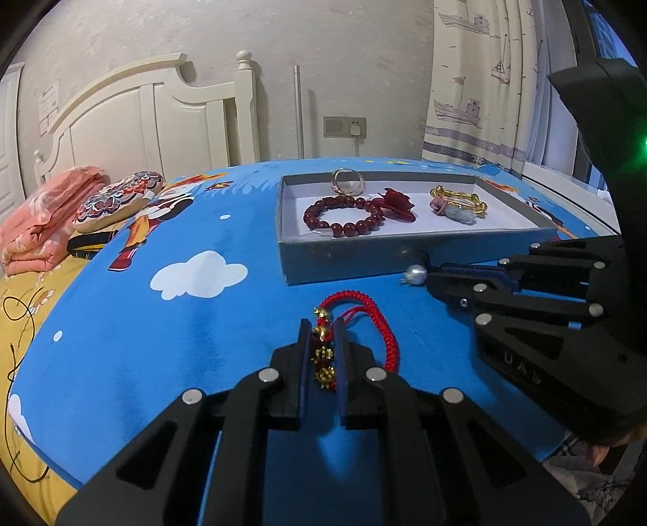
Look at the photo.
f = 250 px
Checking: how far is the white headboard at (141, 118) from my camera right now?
71.6 cm

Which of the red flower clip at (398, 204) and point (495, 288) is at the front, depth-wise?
point (495, 288)

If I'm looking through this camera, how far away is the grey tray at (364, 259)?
16.2 cm

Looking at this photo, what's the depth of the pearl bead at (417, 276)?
15.7 cm

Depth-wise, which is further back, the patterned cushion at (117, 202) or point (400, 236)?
the patterned cushion at (117, 202)

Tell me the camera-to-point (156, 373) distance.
10.6 cm

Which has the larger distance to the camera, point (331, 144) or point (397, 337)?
point (331, 144)

